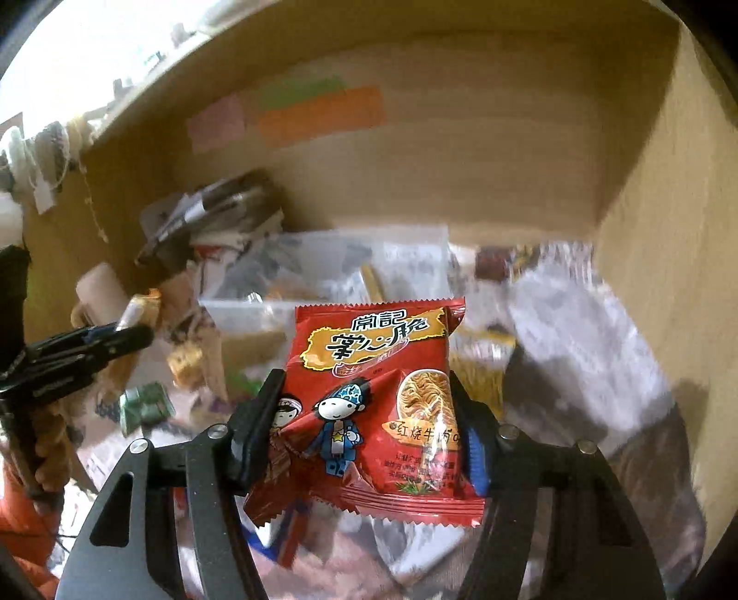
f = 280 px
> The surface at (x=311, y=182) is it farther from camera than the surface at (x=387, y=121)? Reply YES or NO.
YES
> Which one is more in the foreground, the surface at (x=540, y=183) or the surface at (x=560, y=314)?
the surface at (x=560, y=314)
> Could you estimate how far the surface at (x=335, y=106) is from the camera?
33.7 cm
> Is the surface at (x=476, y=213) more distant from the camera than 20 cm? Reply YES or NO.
YES
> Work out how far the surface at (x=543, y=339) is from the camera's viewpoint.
24.6 cm
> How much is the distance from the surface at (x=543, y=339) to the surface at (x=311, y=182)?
39.8 cm
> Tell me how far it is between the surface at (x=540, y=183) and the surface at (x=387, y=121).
23.0 cm
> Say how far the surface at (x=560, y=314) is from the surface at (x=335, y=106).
40.4 cm
